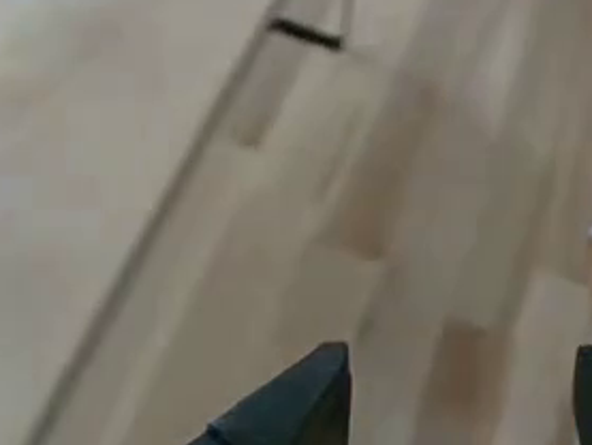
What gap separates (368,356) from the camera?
367 mm

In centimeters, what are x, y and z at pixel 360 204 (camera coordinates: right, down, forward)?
(3.9, -1.1, 41.4)

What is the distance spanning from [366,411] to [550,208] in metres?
0.175

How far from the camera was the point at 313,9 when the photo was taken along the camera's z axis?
0.491 meters

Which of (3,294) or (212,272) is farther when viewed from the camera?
(212,272)

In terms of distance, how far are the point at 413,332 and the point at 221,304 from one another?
105 mm

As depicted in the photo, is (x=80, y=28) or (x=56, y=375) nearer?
(x=56, y=375)

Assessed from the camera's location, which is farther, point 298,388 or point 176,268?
point 176,268

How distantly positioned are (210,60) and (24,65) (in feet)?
0.210

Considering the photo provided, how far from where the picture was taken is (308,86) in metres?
0.458

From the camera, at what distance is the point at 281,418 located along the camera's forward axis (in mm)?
78

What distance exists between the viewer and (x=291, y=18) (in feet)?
1.594

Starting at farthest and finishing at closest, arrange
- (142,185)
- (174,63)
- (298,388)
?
(174,63), (142,185), (298,388)

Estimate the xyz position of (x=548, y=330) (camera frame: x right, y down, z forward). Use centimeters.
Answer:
(14.4, 6.1, 37.6)

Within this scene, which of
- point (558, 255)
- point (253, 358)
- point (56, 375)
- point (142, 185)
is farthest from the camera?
point (558, 255)

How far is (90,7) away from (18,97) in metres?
0.048

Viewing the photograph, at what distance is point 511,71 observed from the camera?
1.546ft

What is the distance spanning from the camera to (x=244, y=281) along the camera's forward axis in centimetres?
38.7

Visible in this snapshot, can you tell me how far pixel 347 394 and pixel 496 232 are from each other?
1.090 feet

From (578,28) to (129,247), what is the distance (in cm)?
40.1

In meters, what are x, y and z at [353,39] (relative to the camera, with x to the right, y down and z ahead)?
(0.041, -0.125, 0.480)

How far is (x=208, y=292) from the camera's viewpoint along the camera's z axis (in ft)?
1.259

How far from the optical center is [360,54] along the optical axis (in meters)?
0.472
